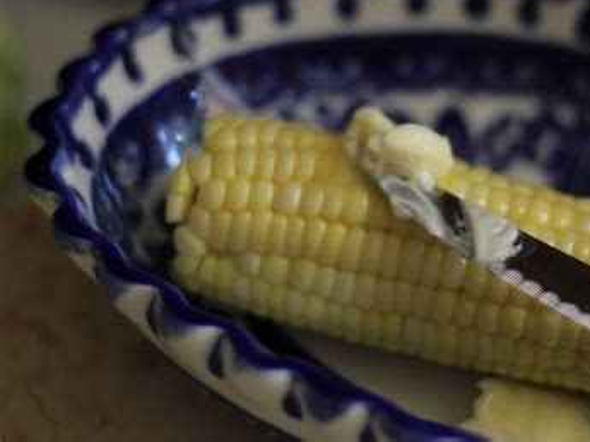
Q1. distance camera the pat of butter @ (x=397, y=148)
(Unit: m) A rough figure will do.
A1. 0.48 m

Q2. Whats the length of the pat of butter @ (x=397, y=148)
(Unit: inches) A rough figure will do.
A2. 1 in

